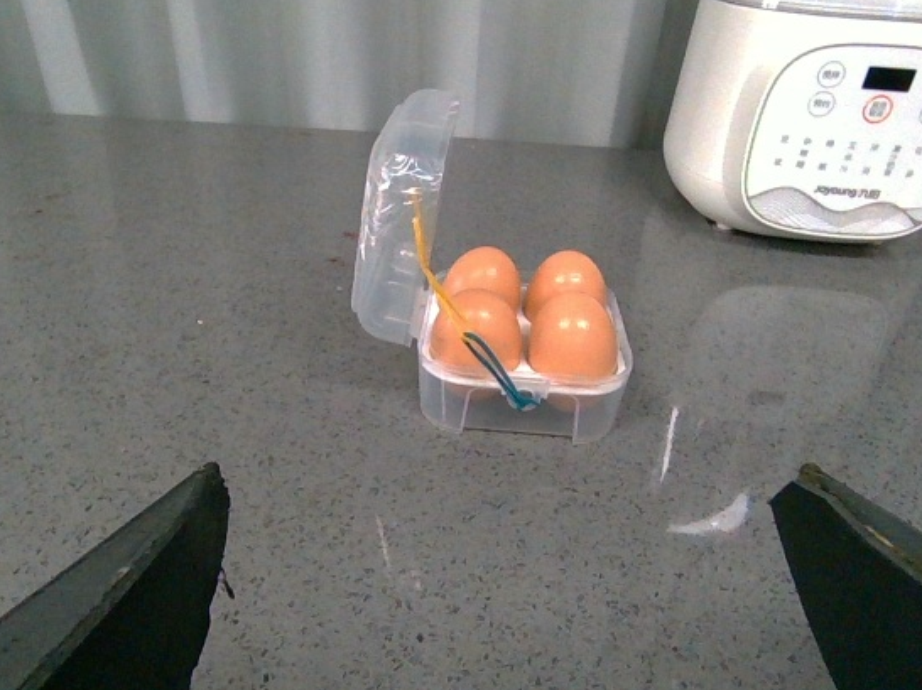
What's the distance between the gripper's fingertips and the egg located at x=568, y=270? 25cm
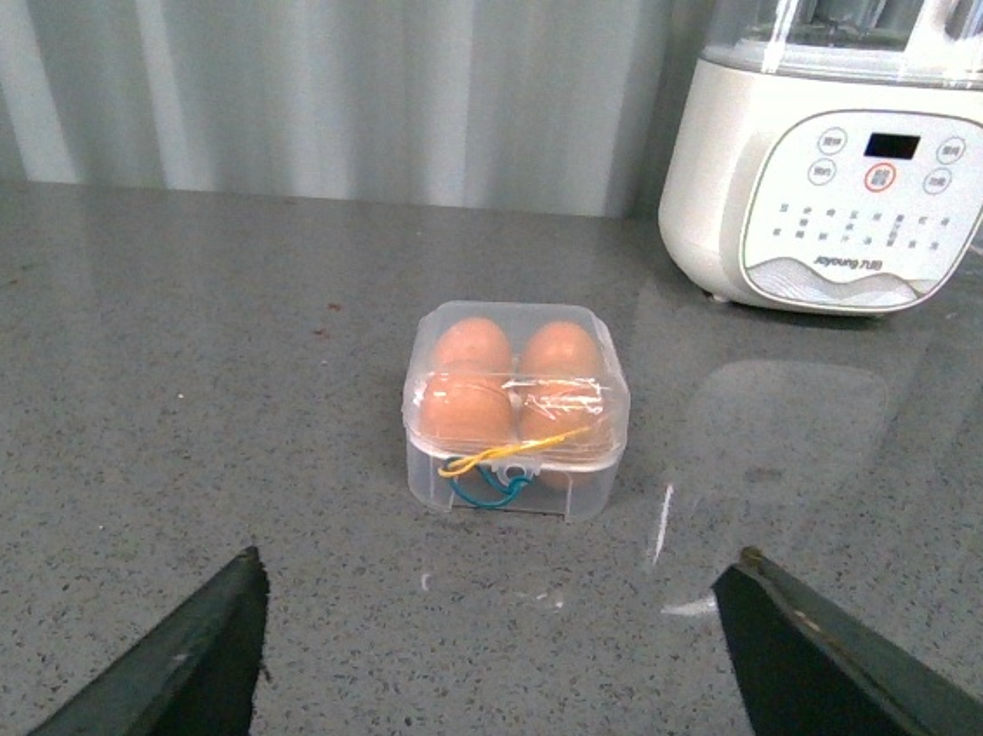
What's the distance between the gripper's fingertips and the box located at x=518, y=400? 21cm
